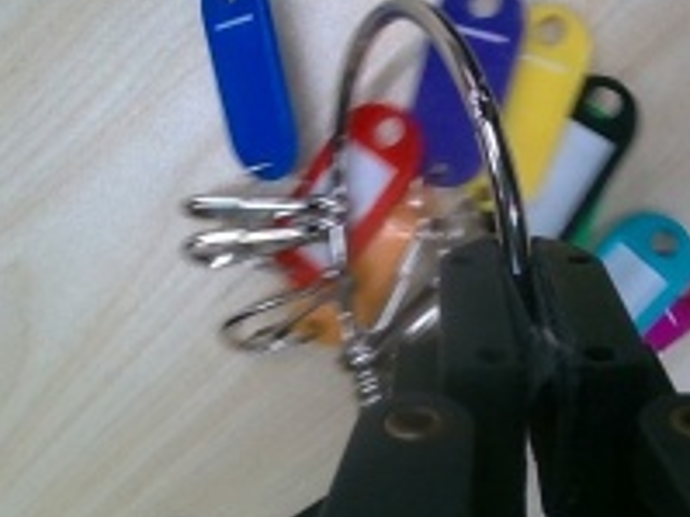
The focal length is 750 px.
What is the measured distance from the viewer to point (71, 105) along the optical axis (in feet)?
0.601

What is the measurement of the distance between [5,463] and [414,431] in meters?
0.168

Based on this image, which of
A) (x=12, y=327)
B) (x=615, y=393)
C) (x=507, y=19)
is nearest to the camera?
(x=615, y=393)

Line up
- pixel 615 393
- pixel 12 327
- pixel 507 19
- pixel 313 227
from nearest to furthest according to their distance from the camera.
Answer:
pixel 615 393 < pixel 507 19 < pixel 313 227 < pixel 12 327

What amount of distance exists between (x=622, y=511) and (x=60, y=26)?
160mm

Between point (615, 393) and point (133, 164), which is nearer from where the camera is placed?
point (615, 393)

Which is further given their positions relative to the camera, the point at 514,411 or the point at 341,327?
the point at 341,327

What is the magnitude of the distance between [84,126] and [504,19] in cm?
10.0

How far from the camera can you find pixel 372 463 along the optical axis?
0.068 meters

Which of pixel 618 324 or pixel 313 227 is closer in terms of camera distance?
pixel 618 324

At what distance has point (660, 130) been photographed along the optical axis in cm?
17.0

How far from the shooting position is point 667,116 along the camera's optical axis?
6.65 inches

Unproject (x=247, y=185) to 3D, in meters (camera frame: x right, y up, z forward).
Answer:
(-0.022, 0.017, 0.183)

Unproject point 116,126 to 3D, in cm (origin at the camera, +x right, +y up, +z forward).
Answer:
(-5.3, 3.1, 18.3)

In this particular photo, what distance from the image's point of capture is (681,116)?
0.168 metres

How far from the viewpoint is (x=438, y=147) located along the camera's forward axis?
0.550 ft

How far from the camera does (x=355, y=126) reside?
171 millimetres

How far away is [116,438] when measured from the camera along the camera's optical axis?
0.202 meters

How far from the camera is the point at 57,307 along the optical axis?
0.640ft

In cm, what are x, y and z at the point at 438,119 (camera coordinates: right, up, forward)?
(2.1, 3.1, 16.6)

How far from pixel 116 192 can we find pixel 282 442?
0.245ft

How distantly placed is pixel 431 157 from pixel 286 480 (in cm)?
9.3

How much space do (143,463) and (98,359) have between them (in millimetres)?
30
